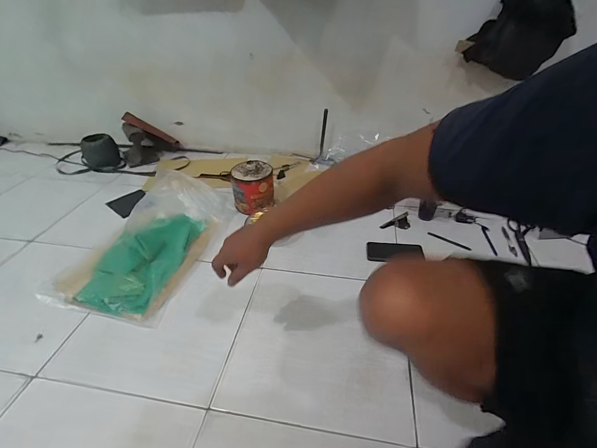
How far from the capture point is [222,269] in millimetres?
594

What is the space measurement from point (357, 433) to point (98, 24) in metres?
1.701

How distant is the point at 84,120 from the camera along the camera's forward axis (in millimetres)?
1763

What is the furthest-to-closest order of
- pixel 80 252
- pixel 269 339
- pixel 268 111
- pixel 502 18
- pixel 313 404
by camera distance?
pixel 268 111 > pixel 502 18 > pixel 80 252 > pixel 269 339 > pixel 313 404

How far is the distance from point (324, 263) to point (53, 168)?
134.5 centimetres

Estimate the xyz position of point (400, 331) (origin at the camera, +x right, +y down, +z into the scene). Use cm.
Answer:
(11.0, 11.5, 34.1)

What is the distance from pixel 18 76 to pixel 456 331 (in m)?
2.172

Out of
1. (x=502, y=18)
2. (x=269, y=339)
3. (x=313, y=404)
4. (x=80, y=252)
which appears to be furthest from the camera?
(x=502, y=18)

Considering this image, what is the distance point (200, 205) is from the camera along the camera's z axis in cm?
108.4

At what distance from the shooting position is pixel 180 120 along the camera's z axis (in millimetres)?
1576

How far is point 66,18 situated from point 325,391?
1733 millimetres

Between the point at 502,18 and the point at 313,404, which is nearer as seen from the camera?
the point at 313,404

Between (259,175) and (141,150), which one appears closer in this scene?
(259,175)

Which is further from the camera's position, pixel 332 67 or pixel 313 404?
pixel 332 67

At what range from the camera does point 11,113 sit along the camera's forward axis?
1.691 meters

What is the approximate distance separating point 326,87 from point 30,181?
4.279ft

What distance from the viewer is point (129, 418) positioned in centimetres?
61.4

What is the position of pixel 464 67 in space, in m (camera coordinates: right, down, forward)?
(0.662, -0.624, 1.261)

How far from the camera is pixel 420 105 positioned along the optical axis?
135.9 cm

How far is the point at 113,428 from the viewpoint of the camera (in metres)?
0.599

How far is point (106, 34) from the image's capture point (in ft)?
4.423

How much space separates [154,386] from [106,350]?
17.0cm

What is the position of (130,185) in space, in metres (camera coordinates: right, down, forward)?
(-0.729, -0.165, 1.373)
